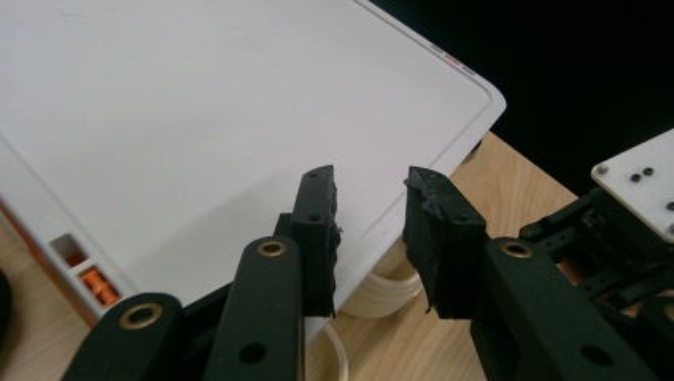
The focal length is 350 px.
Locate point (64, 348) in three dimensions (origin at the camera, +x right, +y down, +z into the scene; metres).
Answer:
(-0.170, 0.098, 0.213)

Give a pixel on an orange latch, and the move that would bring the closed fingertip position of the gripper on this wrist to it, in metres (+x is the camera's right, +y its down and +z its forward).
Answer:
[94,281], offset (-0.072, 0.021, -0.025)

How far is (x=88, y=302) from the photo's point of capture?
84 mm

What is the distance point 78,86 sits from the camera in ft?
0.412

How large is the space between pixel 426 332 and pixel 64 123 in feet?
0.943

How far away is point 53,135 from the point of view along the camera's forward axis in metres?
0.111

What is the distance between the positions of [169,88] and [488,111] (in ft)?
0.564

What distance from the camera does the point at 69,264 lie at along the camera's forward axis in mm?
90

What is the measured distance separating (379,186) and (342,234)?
3.0cm

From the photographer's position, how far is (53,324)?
0.219 meters

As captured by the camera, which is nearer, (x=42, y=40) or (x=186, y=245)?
(x=186, y=245)

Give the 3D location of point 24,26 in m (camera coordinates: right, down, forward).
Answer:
(-0.122, -0.064, 0.134)

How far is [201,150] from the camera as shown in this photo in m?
0.126

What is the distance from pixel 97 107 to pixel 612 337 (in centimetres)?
15.4

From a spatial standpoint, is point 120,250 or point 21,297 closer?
point 120,250

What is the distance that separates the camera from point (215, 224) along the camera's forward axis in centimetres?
11.0

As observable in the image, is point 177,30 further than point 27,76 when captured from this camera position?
Yes

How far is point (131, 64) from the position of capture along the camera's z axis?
0.140 m
